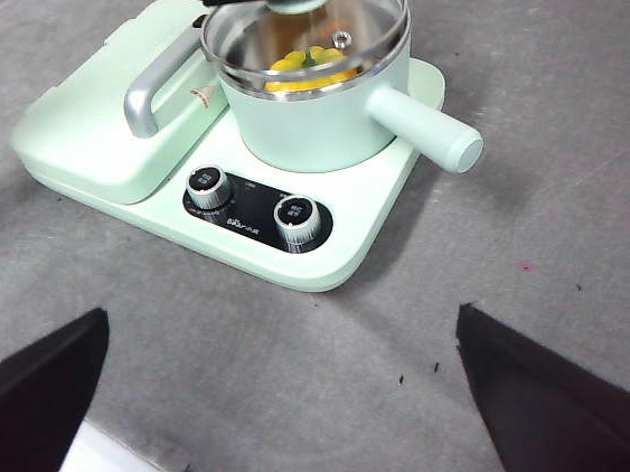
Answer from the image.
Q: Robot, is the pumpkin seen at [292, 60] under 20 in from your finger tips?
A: Yes
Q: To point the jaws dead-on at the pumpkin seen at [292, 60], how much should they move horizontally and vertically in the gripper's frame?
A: 0.3 in to the right and 1.3 in up
